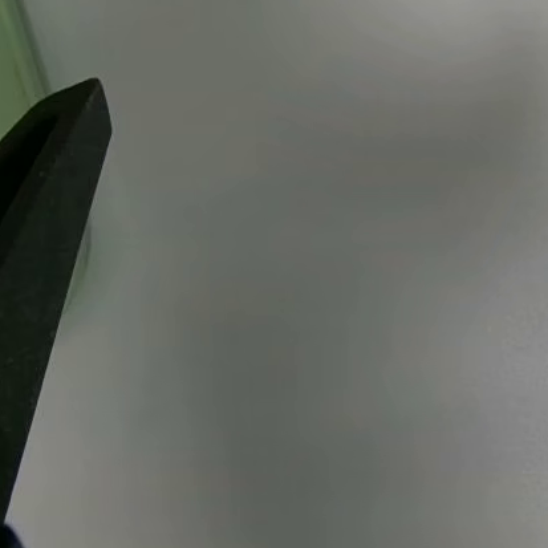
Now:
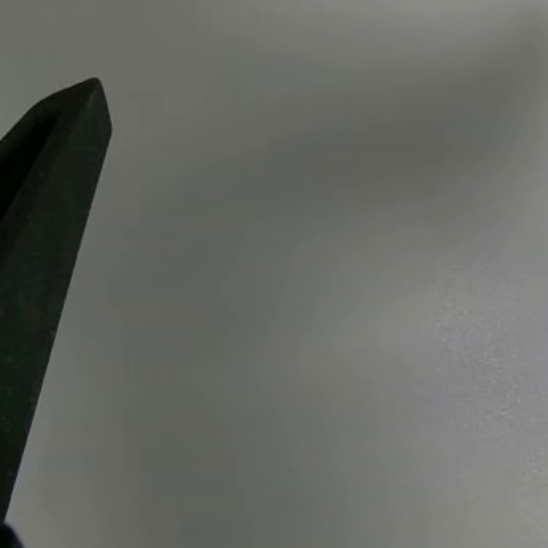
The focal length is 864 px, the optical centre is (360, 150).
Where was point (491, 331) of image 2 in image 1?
[535, 304]
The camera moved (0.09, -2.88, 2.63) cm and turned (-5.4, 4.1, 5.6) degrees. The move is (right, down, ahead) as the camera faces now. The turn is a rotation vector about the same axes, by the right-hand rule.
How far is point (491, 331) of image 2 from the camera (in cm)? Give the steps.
Same point in image 1: (535, 304)
Lens distortion: small
With the camera's turn undone = (535, 304) rotated by (5.4, -4.1, -5.6) degrees = (480, 206)
Shift in y = 206 − 331 = -125 px
Pixels from centre = 206 − 150 = 56 px
Depth = (focal length × move down − pixels from centre × move ahead) ÷ shift = (864 × (-2.88) − 56 × 2.63) ÷ (-125) = (-2488.32 − 147.28) ÷ (-125) = -2635.6 ÷ (-125) = 21.1 cm
